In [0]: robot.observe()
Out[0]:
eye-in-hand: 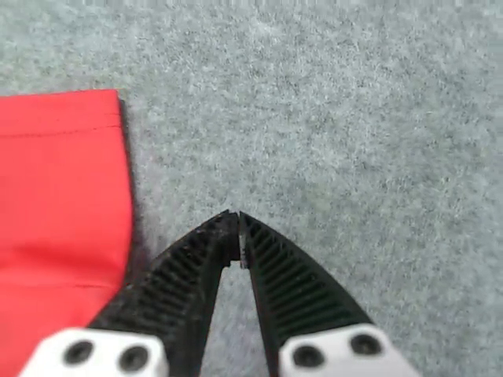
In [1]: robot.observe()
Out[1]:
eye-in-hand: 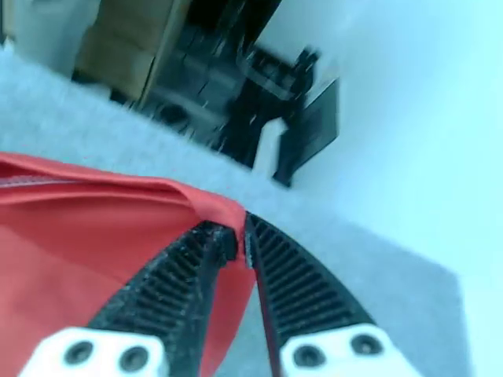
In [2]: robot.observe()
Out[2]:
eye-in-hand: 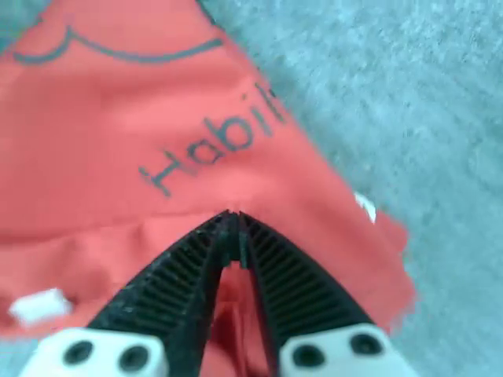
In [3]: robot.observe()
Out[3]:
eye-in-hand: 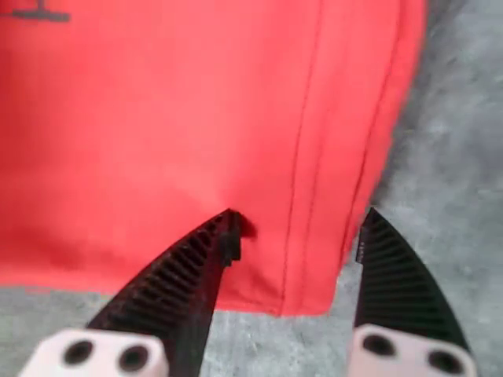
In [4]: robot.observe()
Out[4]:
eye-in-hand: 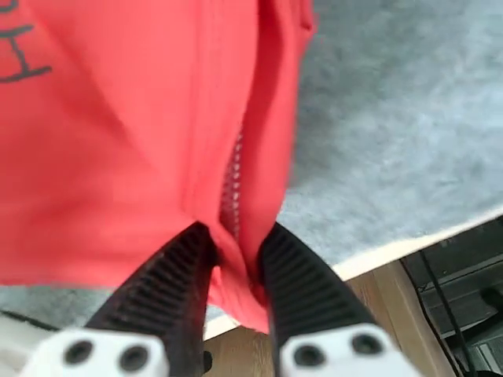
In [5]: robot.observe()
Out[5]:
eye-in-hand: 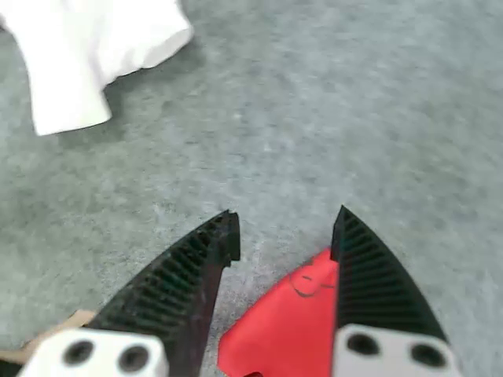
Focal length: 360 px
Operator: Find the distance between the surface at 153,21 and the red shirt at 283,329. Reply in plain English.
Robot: My estimate is 251 mm.
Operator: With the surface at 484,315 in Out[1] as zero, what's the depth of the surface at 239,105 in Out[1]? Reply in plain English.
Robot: Just about 1038 mm.
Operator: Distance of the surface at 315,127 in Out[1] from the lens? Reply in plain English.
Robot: Its depth is about 1354 mm.
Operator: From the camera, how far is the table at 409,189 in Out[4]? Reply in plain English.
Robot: Approximately 149 mm.
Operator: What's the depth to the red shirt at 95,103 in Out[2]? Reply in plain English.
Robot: 134 mm from the camera.
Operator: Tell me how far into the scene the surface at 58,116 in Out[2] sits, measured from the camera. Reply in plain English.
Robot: About 135 mm from the camera.
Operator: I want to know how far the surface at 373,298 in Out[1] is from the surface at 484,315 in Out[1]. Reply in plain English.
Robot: About 205 mm, straight-line.
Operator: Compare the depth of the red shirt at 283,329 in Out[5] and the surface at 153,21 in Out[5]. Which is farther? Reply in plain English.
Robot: The red shirt at 283,329 in Out[5] is more distant.
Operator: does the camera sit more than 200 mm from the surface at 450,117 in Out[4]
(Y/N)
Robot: N
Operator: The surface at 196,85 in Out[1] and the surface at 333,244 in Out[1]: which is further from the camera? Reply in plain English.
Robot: The surface at 196,85 in Out[1] lies farther out.
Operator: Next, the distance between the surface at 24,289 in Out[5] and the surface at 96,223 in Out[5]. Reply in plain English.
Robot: Around 79 mm.
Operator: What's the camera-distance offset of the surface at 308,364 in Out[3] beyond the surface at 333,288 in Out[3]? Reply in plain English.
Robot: About 28 mm.
